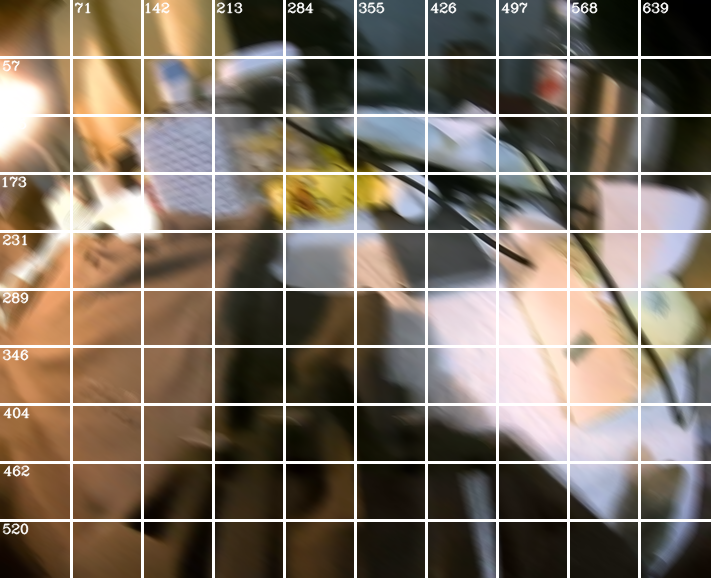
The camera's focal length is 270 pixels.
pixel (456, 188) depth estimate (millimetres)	203
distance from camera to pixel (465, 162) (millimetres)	162
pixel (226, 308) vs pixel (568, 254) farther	pixel (226, 308)
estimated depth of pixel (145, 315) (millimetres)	151
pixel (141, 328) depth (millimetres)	145
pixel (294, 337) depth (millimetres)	139
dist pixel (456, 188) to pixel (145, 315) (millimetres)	256
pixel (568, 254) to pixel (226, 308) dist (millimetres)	177
